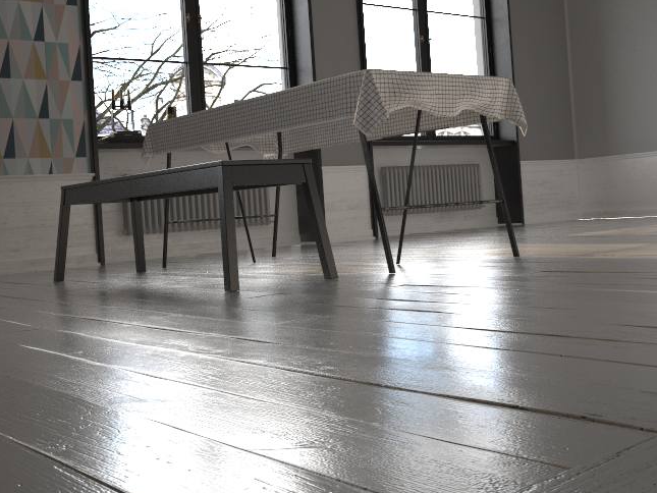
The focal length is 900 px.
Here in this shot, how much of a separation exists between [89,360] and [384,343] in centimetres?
57

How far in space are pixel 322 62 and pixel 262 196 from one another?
1154mm

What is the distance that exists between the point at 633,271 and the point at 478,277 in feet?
1.63

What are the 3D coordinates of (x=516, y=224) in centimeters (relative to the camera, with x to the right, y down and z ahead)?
(177, -21, 837)

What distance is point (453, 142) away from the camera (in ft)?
25.7

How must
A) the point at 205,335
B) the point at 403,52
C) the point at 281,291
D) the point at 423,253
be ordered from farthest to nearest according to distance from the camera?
the point at 403,52, the point at 423,253, the point at 281,291, the point at 205,335

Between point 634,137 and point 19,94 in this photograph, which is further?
point 634,137

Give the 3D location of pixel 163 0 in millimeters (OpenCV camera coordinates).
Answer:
(-7374, -11007, 40152)

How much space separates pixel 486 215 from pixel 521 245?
381 cm

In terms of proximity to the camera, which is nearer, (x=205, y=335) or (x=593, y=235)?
(x=205, y=335)

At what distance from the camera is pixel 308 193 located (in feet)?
11.1

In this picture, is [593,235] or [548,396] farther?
[593,235]

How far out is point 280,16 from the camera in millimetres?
7072

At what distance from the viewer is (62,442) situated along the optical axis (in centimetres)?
111

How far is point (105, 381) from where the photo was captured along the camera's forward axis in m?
1.53

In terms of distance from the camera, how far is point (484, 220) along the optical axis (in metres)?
8.45

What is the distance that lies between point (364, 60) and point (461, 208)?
1.77m

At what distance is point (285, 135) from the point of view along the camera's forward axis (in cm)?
527

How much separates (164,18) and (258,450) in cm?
4117

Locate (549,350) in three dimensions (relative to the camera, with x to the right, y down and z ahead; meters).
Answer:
(0.37, 0.17, 1.49)

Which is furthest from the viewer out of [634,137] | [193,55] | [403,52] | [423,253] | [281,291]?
[403,52]

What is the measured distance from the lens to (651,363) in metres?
1.33

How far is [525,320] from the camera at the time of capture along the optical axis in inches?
73.9
